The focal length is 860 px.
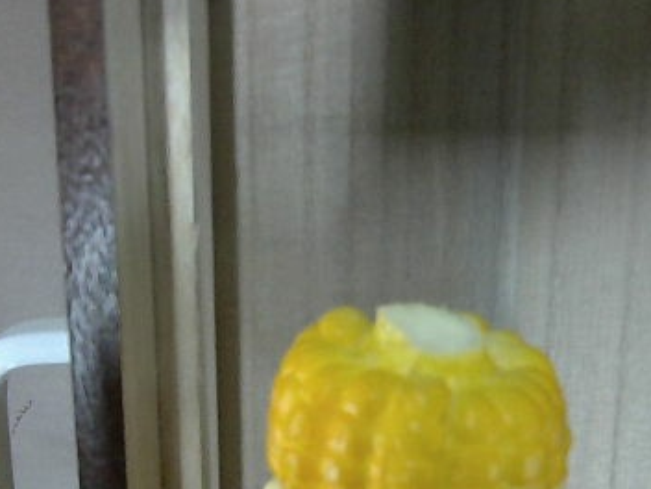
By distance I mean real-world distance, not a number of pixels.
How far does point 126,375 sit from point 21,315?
20.5 centimetres

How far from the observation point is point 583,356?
0.759ft

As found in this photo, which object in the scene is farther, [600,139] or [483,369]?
[600,139]

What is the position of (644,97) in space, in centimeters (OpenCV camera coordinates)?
(8.1, -3.7, 21.9)

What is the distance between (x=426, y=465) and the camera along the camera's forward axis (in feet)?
0.391

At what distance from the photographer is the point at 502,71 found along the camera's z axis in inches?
8.55

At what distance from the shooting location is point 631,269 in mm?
227

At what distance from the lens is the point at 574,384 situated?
23.3 centimetres

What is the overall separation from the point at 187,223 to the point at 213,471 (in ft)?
0.231

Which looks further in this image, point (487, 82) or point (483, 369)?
point (487, 82)

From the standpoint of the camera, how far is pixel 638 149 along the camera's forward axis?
22.1 centimetres

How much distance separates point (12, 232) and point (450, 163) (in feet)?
0.645

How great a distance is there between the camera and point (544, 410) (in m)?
0.126

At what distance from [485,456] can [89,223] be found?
7.9cm

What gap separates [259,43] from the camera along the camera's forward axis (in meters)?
0.215

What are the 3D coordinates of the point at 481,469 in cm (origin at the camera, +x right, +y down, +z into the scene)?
(2.2, 3.2, 12.0)

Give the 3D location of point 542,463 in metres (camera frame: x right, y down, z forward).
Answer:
(0.032, 0.032, 0.124)

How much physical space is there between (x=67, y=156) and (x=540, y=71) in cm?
12.3

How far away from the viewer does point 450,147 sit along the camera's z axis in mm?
220

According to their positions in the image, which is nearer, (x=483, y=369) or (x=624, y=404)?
(x=483, y=369)

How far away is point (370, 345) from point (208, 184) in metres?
0.084
